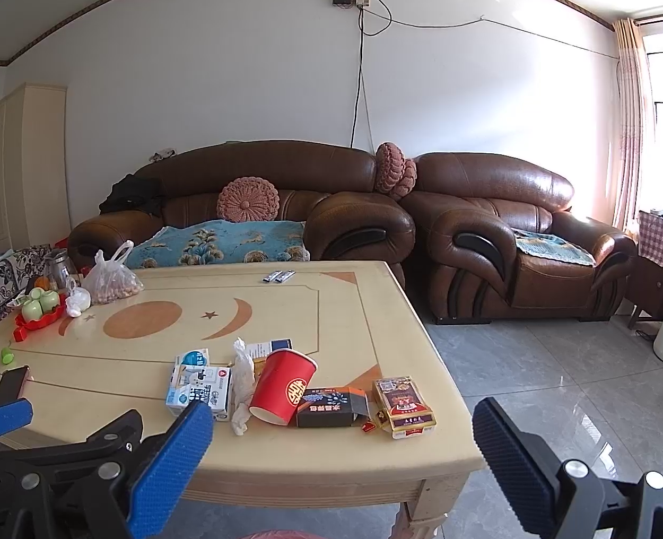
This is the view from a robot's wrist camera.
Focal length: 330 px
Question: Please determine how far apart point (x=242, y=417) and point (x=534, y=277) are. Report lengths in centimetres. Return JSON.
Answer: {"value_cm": 155}

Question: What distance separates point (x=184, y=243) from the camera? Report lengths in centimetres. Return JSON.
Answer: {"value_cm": 149}

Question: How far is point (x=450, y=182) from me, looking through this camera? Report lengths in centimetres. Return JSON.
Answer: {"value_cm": 194}

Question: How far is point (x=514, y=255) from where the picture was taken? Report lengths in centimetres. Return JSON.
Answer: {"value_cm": 144}

